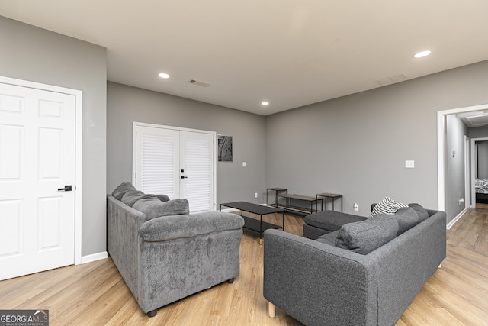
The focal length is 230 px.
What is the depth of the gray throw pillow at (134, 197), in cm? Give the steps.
Endpoints: (124, 203), (139, 190)
Real size ≈ 22.0 cm
Apparent size = √((139 − 124)² + (203 − 190)²) = 20 px
Distance from the camera = focal length × real size / apparent size = 230 × 22.0 / 20 = 253.0 cm
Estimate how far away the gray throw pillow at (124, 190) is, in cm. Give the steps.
Endpoints: (112, 196), (132, 184)
Real size ≈ 30.7 cm
Apparent size = √((132 − 112)² + (196 − 184)²) = 23 px
Distance from the camera = focal length × real size / apparent size = 230 × 30.7 / 23 = 307.0 cm
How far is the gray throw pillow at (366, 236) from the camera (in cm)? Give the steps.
Endpoints: (334, 244), (399, 225)
Real size ≈ 41.4 cm
Apparent size = √((399 − 334)² + (244 − 225)²) = 68 px
Distance from the camera = focal length × real size / apparent size = 230 × 41.4 / 68 = 140.0 cm
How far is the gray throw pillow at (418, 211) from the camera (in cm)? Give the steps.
Endpoints: (411, 203), (421, 222)
Real size ≈ 21.0 cm
Apparent size = √((421 − 411)² + (222 − 203)²) = 21 px
Distance from the camera = focal length × real size / apparent size = 230 × 21.0 / 21 = 230.0 cm
